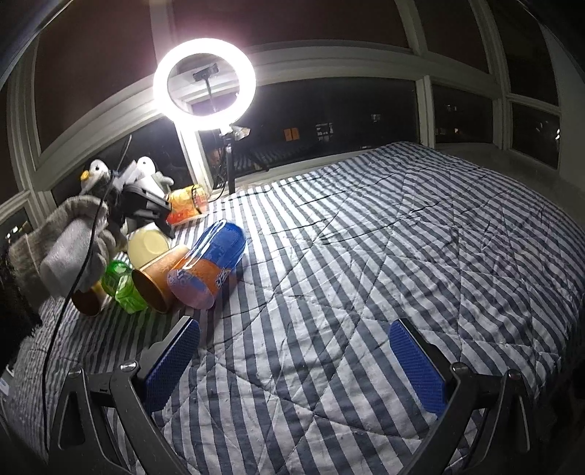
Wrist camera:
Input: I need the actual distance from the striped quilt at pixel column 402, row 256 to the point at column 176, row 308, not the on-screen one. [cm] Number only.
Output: 31.1
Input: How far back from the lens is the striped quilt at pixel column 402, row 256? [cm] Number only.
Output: 27.3
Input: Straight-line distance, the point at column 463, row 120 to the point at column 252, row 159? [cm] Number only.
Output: 102.9
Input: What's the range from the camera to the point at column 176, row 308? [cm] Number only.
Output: 27.3
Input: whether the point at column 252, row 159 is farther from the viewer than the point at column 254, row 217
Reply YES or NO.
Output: YES
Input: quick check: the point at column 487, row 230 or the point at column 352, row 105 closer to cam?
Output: point at column 487, row 230
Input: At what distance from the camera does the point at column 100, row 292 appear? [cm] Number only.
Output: 29.6
